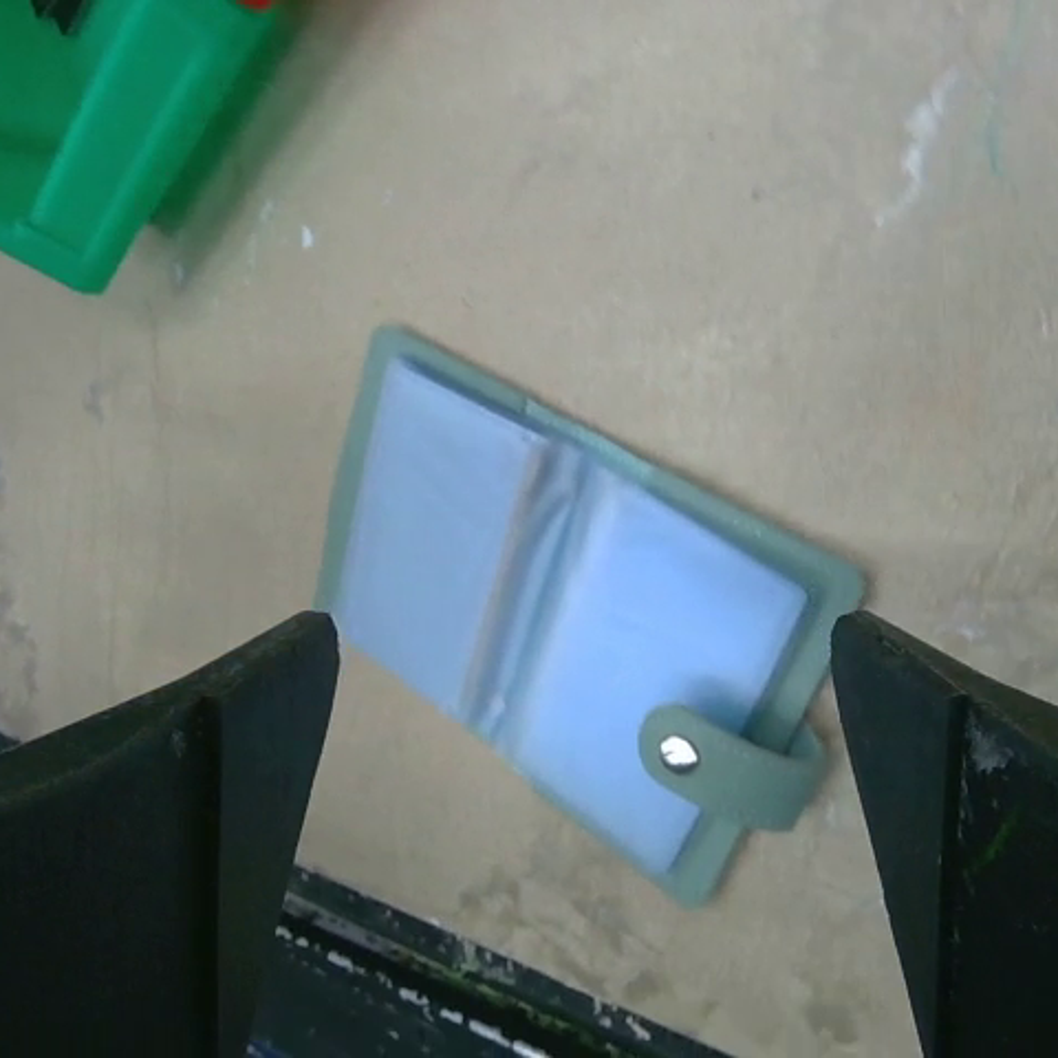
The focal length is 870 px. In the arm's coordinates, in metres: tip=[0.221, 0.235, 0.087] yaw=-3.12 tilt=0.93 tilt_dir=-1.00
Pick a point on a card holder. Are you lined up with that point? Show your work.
Card holder: pixel (591, 611)
Where the gripper would land if lowered vertically: (748, 575)
Offset right in the picture ≈ -0.044 m
Offset up in the picture ≈ -0.014 m
Picture right, in the arm's axes = (cos(yaw), sin(yaw)) = (cos(-3.12), sin(-3.12)) = (-1.000, -0.022)
Picture up, in the arm's axes = (-sin(yaw), cos(yaw)) = (0.022, -1.000)
Move = offset right * picture right + offset up * picture up = -0.044 * (-1.000, -0.022) + (-0.014) * (0.022, -1.000) = (0.044, 0.015) m
Target = tip + move = (0.221, 0.235) + (0.044, 0.015) = (0.265, 0.250) m
Length of the move = sqrt(0.044^2 + 0.015^2) = 0.046 m
Lined up (within 0.02 m)? 0.046 >= 0.02, so no
